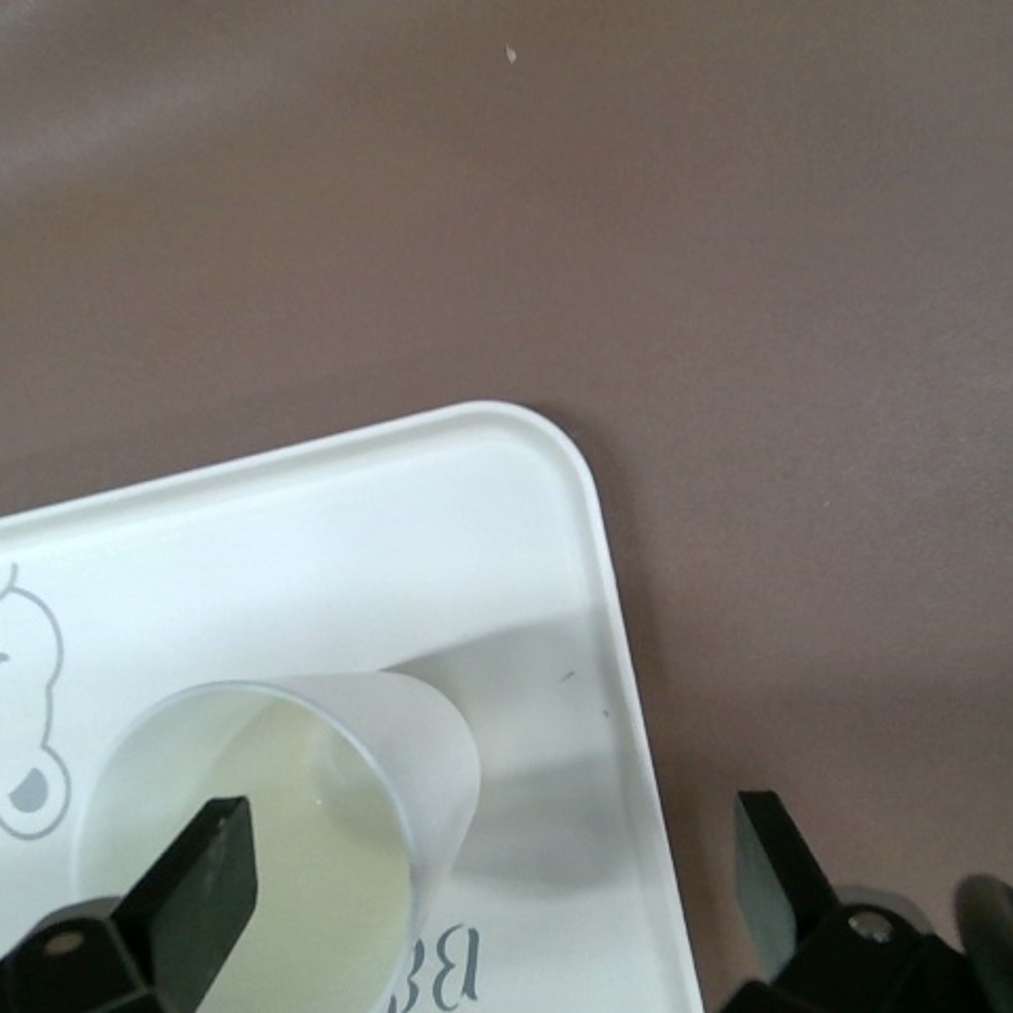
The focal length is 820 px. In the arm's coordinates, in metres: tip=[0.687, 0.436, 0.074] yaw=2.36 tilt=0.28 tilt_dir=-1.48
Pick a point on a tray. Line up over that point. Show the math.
Tray: at (431, 547)
Going straight down, the gripper lands at: (561, 732)
Offset right in the image ≈ -0.038 m
Offset up in the image ≈ 0.054 m
Image right, in the arm's axes = (cos(yaw), sin(yaw)) = (cos(2.36), sin(2.36)) = (-0.710, 0.704)
Image up, in the arm's axes = (-sin(yaw), cos(yaw)) = (-0.704, -0.710)
Move = offset right * image right + offset up * image up = -0.038 * (-0.710, 0.704) + 0.054 * (-0.704, -0.710) = (-0.011, -0.065) m
Goal = tip + move = (0.687, 0.436) + (-0.011, -0.065) = (0.676, 0.371) m
Length of the move = sqrt((-0.011)^2 + (-0.065)^2) = 0.066 m
Lined up before moving (within 0.02 m)? 0.066 >= 0.02, so no
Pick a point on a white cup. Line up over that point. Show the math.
White cup: at (353, 828)
Going straight down, the gripper lands at: (561, 732)
Offset right in the image ≈ -0.060 m
Offset up in the image ≈ -0.027 m
Image right, in the arm's axes = (cos(yaw), sin(yaw)) = (cos(2.36), sin(2.36)) = (-0.710, 0.704)
Image up, in the arm's axes = (-sin(yaw), cos(yaw)) = (-0.704, -0.710)
Move = offset right * image right + offset up * image up = -0.060 * (-0.710, 0.704) + (-0.027) * (-0.704, -0.710) = (0.062, -0.023) m
Goal = tip + move = (0.687, 0.436) + (0.062, -0.023) = (0.749, 0.413) m
Length of the move = sqrt(0.062^2 + (-0.023)^2) = 0.066 m
Lined up before moving (within 0.02 m)? 0.066 >= 0.02, so no
